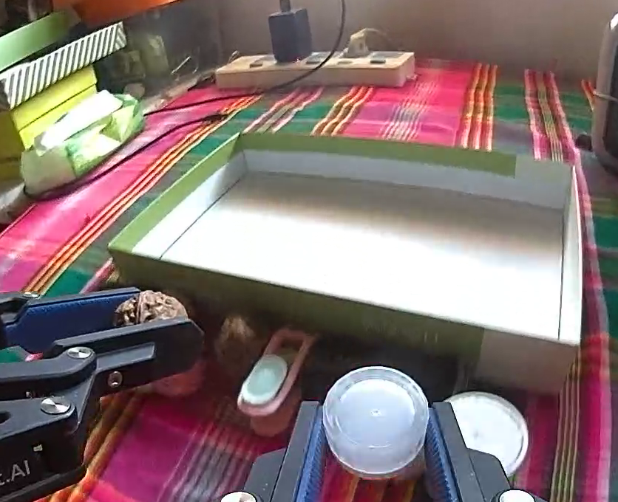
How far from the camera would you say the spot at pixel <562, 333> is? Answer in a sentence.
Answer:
The spot at pixel <562, 333> sits about 0.167 meters away.
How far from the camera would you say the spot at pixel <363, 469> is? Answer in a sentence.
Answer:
The spot at pixel <363, 469> sits about 0.103 meters away.
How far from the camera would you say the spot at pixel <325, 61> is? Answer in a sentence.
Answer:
The spot at pixel <325, 61> sits about 0.508 meters away.
